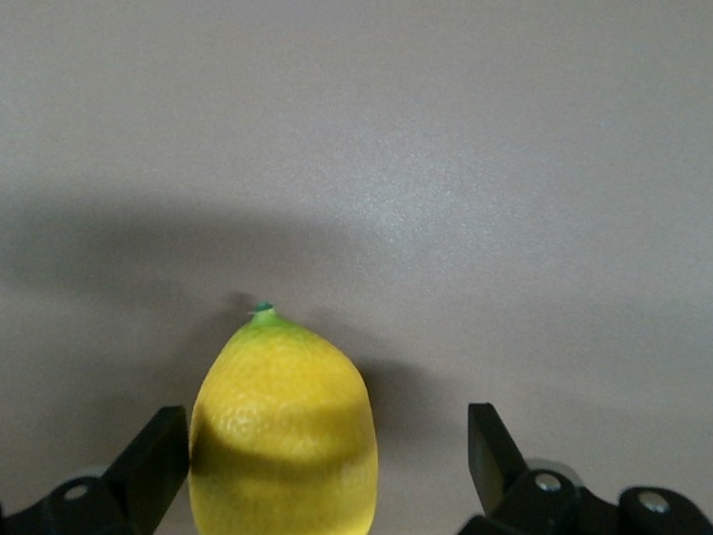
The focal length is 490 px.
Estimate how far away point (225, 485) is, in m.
0.135
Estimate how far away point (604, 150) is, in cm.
20.0
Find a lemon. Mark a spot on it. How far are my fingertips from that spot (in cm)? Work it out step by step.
Where the fingertips would meet: at (328, 412), depth ≈ 16.4 cm
Lemon: at (284, 443), depth ≈ 13.4 cm
Forward = object depth − fingertip depth = 13.4 − 16.4 = -3.0 cm
Right of the fingertips ≈ -1.0 cm
Down from the fingertips ≈ -0.2 cm
Straight-line distance = √(forward² + right² + down²) = √((-3.0)² + (-1.0)² + (-0.2)²) = 3.2 cm
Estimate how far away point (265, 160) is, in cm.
18.6
